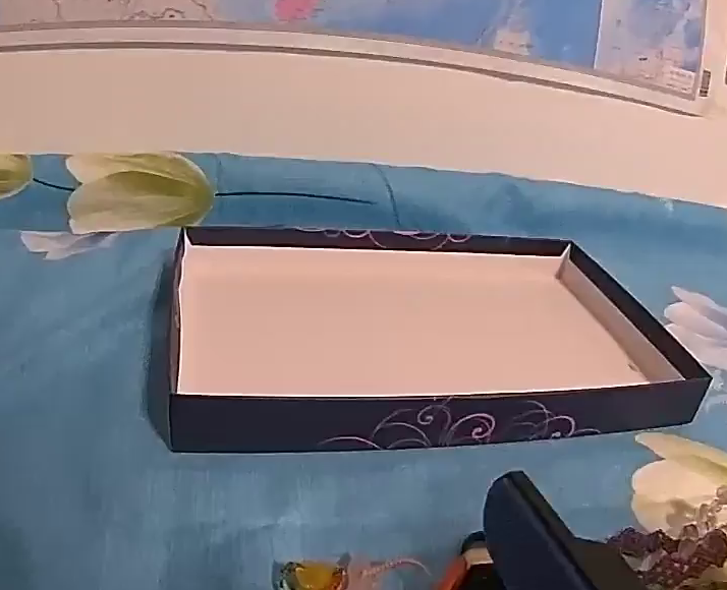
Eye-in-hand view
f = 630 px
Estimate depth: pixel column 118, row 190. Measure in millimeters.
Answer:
It's about 480 millimeters away.
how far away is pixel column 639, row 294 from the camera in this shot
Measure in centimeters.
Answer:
That's 47.8 centimeters.
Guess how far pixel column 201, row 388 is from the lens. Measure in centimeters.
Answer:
Roughly 29.8 centimeters.
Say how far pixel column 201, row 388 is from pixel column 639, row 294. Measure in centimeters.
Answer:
About 35.9 centimeters, straight-line.
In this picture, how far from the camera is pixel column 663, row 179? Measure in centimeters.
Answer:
Pixel column 663, row 179 sits about 59.9 centimeters away.
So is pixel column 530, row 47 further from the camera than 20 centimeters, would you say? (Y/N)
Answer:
Y.
